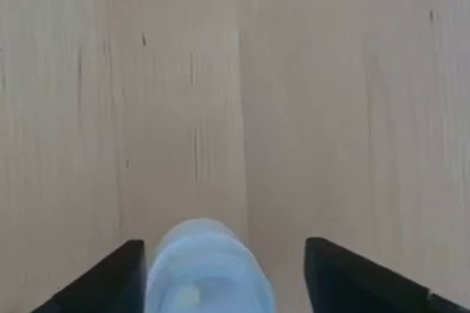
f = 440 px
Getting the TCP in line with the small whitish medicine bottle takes 0.2 in left and 0.6 in down.
